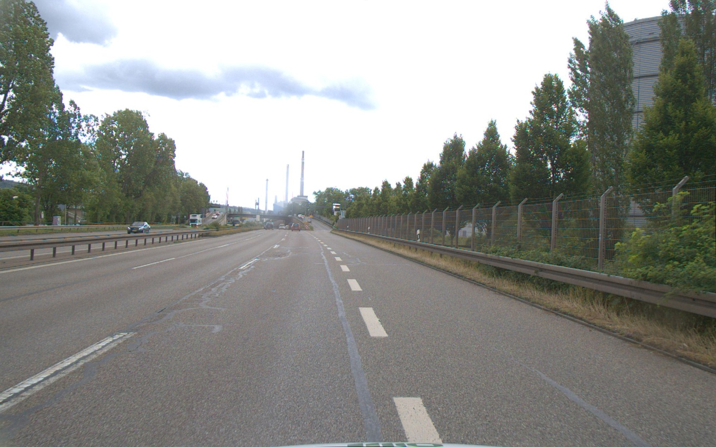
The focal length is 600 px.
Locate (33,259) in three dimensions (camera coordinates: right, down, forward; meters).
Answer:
(-13.47, 1.53, 24.53)

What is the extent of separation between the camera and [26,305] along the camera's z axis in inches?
428

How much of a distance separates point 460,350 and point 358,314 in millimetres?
3139

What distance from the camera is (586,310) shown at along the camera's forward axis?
10287 mm

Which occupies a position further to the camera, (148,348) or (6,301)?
(6,301)

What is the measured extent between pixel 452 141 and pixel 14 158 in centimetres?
4773

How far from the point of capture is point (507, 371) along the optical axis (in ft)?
20.8

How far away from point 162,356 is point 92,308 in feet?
14.5

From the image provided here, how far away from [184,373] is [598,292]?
8.14 m

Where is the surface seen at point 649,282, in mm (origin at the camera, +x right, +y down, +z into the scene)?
(4284, 902, 9024)

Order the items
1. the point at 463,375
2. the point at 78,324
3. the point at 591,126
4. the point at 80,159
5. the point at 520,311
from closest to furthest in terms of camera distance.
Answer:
the point at 463,375 < the point at 78,324 < the point at 520,311 < the point at 591,126 < the point at 80,159

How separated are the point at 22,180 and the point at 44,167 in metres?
4.11

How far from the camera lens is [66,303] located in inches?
435

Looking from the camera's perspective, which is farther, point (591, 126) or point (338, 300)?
point (591, 126)

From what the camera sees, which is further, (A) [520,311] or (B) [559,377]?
(A) [520,311]

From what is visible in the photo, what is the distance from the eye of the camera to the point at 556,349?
7622mm

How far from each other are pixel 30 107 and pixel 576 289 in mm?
61052

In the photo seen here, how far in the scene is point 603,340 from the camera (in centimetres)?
826

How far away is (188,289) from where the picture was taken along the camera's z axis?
45.0 feet

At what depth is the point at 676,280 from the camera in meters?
7.94

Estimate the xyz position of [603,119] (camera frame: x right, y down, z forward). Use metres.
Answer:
(15.17, -6.09, 38.03)

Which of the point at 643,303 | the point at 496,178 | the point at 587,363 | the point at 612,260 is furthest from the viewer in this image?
the point at 496,178

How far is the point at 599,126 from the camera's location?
129 ft
